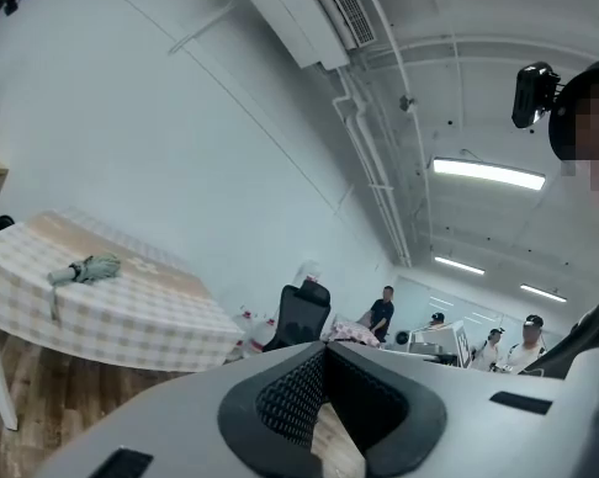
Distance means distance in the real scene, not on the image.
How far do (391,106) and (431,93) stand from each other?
0.598 meters

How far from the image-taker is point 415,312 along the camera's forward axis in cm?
400.7

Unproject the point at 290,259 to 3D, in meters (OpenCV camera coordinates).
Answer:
(-0.117, 0.252, 2.300)

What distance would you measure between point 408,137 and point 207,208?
283.2 cm

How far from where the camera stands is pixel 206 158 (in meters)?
1.438

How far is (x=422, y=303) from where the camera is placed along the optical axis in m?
4.026

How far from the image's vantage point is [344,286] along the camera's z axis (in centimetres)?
330.9

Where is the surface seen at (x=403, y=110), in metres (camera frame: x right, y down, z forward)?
(0.923, -1.219, 1.371)

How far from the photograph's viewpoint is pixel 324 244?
269.0cm

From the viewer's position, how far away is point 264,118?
5.481 feet

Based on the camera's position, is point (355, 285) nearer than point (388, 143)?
No

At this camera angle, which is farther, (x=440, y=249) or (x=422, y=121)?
(x=440, y=249)

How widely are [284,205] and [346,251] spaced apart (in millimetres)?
1576

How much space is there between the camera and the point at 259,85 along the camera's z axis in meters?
1.532

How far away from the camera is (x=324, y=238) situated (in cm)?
266.1

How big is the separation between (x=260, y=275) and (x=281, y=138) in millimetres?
1494

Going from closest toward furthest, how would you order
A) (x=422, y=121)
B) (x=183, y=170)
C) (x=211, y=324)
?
(x=211, y=324) < (x=183, y=170) < (x=422, y=121)

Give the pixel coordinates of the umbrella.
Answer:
[84, 270]
